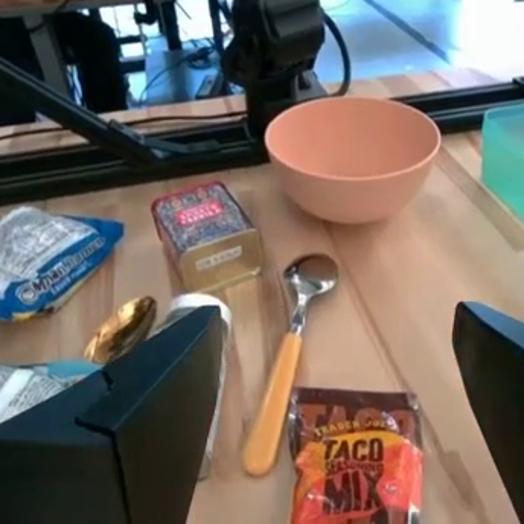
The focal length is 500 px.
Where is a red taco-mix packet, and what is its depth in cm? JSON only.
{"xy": [343, 439], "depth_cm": 28.5}
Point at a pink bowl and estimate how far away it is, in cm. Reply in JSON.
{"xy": [354, 151], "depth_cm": 49.6}
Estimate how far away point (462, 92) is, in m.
0.628
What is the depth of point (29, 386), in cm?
27.6
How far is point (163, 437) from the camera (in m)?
0.072
